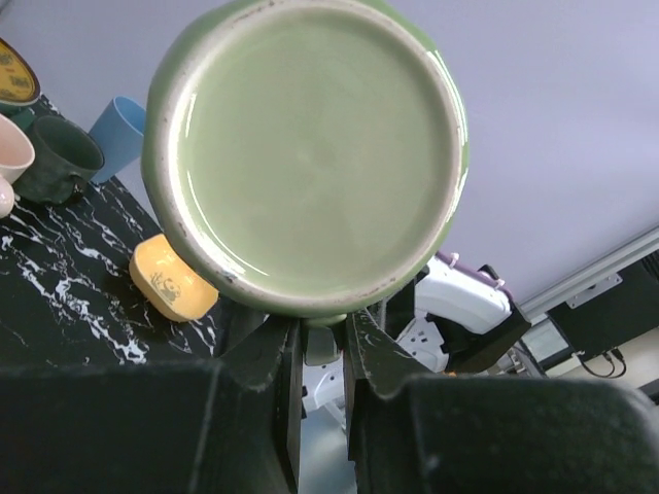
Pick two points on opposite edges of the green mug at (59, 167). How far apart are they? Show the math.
Physical span ≈ 11.4 cm
Edge pixels: (51, 204), (71, 122)
Span in pixels = √((71 − 51)² + (204 − 122)²) = 84 px
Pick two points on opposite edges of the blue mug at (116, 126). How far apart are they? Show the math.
Physical span ≈ 12.6 cm
Edge pixels: (111, 177), (120, 97)
Span in pixels = √((120 − 111)² + (177 − 97)²) = 81 px
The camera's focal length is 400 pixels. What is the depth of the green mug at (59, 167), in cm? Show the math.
Depth = focal length × physical span ÷ span in pixels = 400 × 11.4 ÷ 84 = 54.3 cm
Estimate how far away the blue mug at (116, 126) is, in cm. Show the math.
Depth = focal length × physical span ÷ span in pixels = 400 × 12.6 ÷ 81 = 62.2 cm
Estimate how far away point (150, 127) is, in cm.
8.6
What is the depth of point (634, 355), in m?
1.080
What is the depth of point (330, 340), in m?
0.118
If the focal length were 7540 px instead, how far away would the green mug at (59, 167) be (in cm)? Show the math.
Depth = focal length × physical span ÷ span in pixels = 7540 × 11.4 ÷ 84 = 1023.3 cm
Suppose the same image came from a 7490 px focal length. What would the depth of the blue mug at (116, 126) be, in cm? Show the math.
Depth = focal length × physical span ÷ span in pixels = 7490 × 12.6 ÷ 81 = 1165.1 cm
